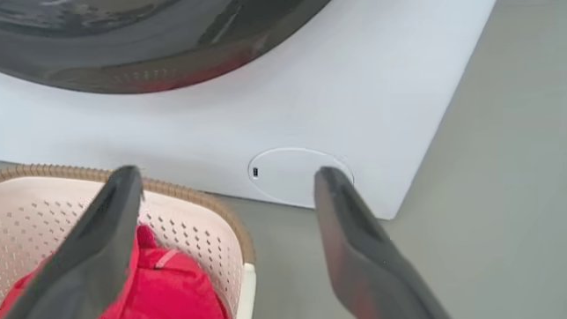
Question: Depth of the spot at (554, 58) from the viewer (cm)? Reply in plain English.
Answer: The spot at (554, 58) is at a depth of 75.8 cm.

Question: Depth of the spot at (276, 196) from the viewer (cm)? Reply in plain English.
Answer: Looking through the camera, the spot at (276, 196) is about 56.8 cm away.

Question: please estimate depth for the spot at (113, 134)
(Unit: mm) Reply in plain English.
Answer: Relative to the camera, the spot at (113, 134) sits at a depth of 499 mm.

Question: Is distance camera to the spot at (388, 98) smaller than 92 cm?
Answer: Yes.

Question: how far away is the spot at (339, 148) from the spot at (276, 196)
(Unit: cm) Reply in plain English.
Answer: The actual distance between the spot at (276, 196) and the spot at (339, 148) is close to 12.9 cm.

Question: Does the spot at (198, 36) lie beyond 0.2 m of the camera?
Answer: Yes.

